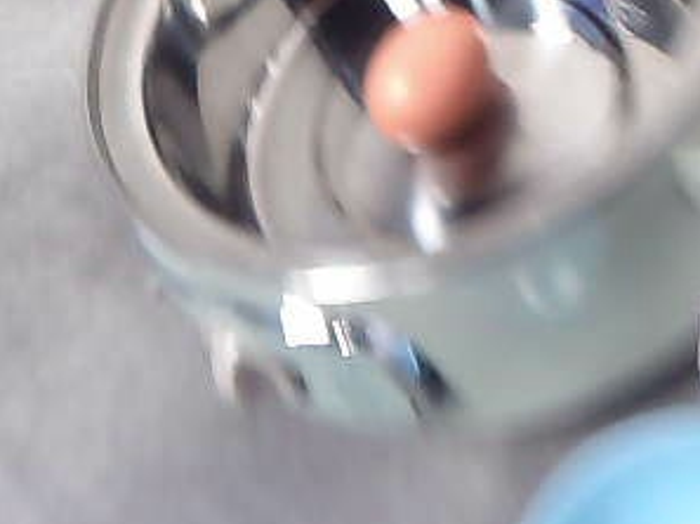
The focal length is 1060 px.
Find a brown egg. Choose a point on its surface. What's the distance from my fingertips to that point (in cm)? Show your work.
Where the fingertips would meet: at (350, 346), depth: about 13.4 cm
Brown egg: at (430, 79), depth: about 39.2 cm
Forward = object depth - fingertip depth = 39.2 - 13.4 = 25.8 cm
Right of the fingertips: about 2.9 cm
Down from the fingertips: about -4.9 cm
Total distance = sqrt(forward^2 + right^2 + down^2) = sqrt(25.8^2 + 2.9^2 + (-4.9)^2) = 26.4 cm
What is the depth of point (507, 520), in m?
0.379
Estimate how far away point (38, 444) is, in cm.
47.1
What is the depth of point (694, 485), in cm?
32.9
